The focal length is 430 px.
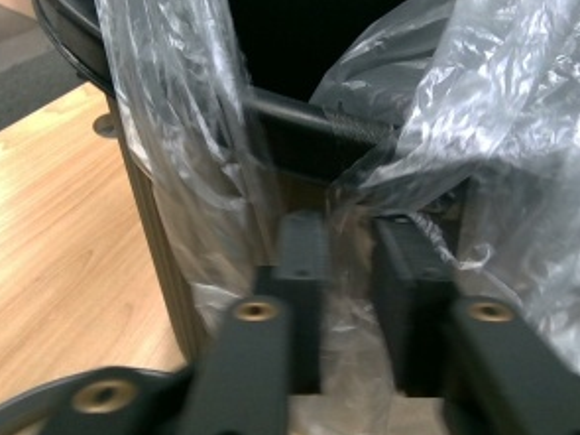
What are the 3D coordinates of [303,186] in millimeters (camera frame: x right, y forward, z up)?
(3, 106, 8)

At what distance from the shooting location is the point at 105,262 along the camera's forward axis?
1.219ft

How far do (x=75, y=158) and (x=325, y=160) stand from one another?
421mm

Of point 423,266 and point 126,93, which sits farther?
point 126,93

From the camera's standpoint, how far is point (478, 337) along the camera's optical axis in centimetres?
6.2

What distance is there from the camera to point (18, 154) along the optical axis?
444mm

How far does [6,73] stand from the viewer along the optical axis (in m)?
1.607

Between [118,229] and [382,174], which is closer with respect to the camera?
[382,174]

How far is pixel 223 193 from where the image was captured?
107 millimetres

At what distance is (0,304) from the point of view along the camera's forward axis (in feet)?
1.102

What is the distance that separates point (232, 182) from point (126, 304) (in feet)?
0.924

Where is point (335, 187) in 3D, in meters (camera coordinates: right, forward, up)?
(0.011, 0.102, 0.007)

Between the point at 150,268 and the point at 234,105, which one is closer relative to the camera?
the point at 234,105

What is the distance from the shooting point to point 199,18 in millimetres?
100

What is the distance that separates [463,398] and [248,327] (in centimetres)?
3.5

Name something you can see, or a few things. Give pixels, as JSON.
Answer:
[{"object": "bag", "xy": [559, 182]}]

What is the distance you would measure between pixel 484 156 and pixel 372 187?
25 millimetres

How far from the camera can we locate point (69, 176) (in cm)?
43.2
